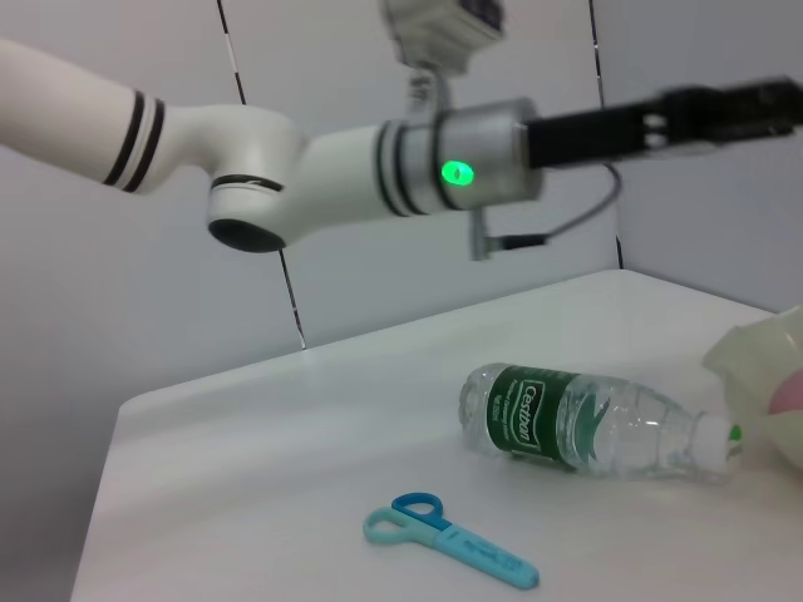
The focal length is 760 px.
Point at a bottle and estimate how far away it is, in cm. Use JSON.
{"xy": [597, 425], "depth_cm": 46.3}
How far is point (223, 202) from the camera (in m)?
0.48
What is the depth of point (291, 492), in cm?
54.4
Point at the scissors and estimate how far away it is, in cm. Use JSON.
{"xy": [428, 529], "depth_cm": 44.7}
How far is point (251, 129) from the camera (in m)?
0.48
